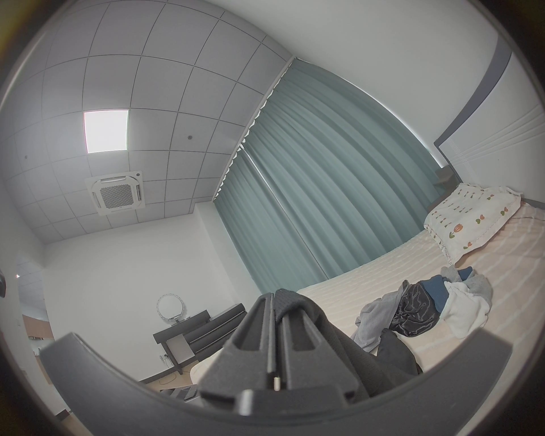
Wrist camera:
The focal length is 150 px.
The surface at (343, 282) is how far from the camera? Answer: 1.1 meters
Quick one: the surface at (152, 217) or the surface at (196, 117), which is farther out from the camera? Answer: the surface at (152, 217)
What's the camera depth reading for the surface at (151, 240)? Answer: 2.5 meters
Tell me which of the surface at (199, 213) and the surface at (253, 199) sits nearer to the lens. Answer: the surface at (253, 199)
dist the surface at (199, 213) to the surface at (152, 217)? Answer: 1.0 meters
